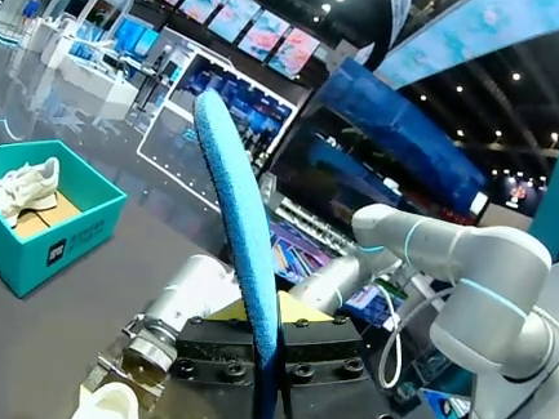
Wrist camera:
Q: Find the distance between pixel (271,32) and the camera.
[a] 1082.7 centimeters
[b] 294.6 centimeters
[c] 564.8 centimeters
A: c
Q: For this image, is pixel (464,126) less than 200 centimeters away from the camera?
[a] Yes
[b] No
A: b
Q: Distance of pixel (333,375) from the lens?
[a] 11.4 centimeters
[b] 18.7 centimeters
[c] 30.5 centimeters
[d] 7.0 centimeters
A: d
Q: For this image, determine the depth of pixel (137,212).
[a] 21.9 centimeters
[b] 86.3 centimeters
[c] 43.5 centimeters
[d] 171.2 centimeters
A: b
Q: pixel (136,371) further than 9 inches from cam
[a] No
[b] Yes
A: b
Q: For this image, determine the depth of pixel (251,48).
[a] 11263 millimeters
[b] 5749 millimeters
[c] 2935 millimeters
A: b
